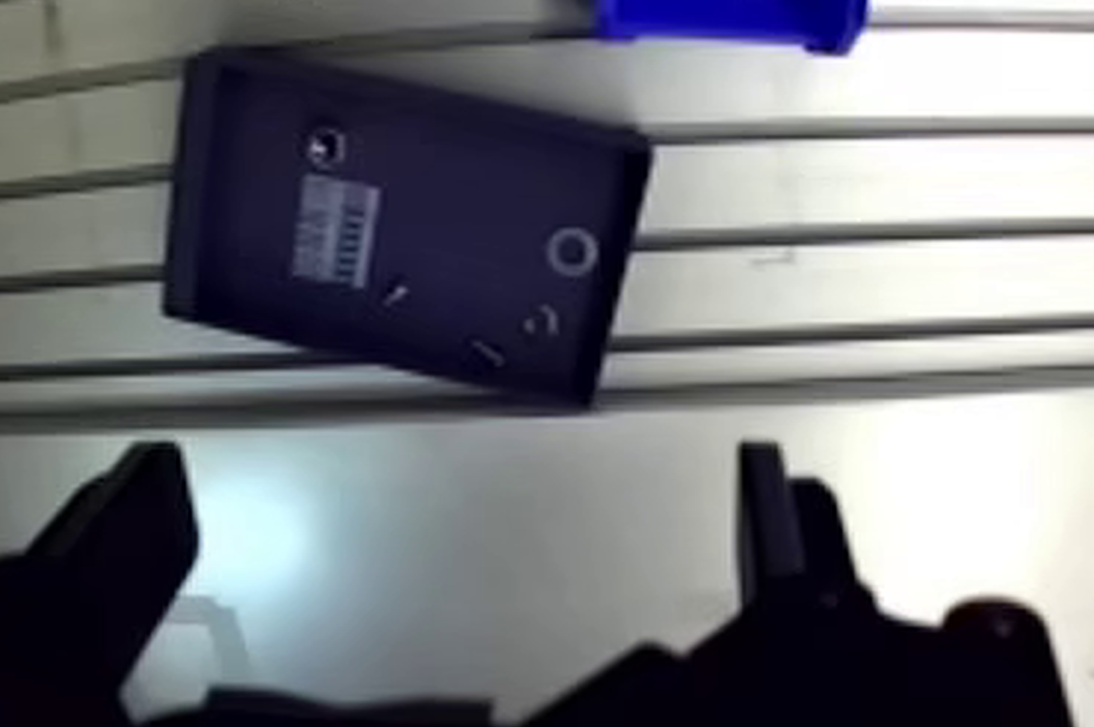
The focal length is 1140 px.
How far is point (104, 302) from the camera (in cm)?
52.6
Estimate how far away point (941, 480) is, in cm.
56.1
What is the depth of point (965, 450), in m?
0.56
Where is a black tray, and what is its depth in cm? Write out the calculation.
Pixel: (406, 217)
Opposite edges: (176, 178), (622, 272)
Size in pixels = √((622 - 176)² + (272 - 178)²) = 456 px
Real size ≈ 20.8 cm
Distance = focal length × real size / size in pixels = 1140 × 20.8 / 456 = 52.0 cm
